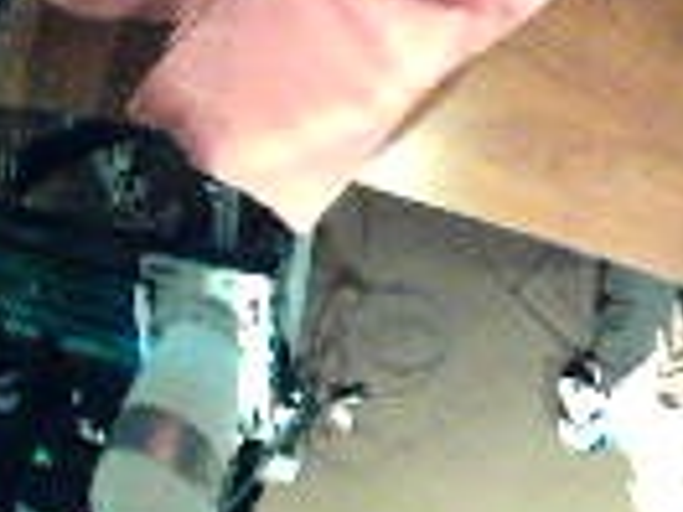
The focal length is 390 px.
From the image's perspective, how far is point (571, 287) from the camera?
41.70 inches

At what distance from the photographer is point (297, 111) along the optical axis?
0.27 m

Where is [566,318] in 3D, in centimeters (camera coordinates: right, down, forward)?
(69.2, 19.8, 110.6)

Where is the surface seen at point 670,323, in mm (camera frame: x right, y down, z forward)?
(498, 104, 456)

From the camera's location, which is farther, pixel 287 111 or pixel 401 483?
pixel 401 483

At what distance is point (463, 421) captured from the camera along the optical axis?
4.381 ft

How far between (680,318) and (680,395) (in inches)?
5.53

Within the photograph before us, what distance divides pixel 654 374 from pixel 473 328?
2.275ft

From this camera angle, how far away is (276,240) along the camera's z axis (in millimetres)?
816

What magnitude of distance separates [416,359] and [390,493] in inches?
28.29

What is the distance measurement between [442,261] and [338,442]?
0.79 metres

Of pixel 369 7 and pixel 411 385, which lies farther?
pixel 411 385

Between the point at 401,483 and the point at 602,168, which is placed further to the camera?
the point at 401,483

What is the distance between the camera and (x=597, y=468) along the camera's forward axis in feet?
4.67

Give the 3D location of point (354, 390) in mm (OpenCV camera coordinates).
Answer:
(14, 301, 931)

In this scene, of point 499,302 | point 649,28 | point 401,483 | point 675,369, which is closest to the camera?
point 649,28

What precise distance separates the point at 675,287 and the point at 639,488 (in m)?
0.45

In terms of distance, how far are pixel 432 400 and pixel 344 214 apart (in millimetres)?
687

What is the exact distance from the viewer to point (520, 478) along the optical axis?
146.1 cm

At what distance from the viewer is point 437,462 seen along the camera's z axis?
1.44m

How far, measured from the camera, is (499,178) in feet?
0.87

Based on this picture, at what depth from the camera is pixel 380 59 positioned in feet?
0.79

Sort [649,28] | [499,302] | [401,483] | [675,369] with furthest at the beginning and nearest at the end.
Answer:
[401,483] → [499,302] → [675,369] → [649,28]
